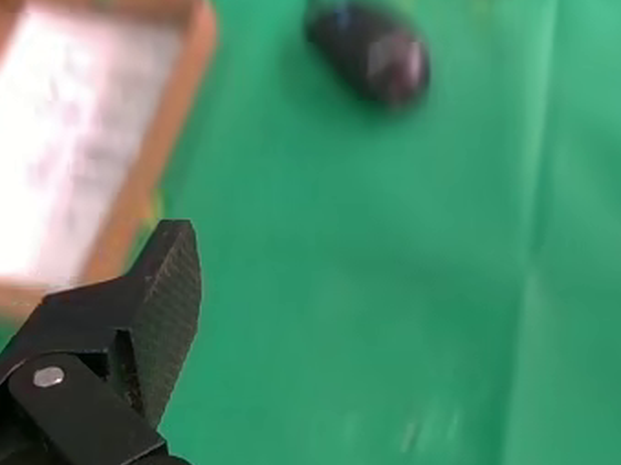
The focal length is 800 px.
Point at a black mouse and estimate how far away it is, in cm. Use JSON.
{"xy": [359, 37], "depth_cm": 49.1}
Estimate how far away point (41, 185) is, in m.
0.49
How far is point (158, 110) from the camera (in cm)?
48.8
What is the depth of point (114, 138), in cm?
49.8
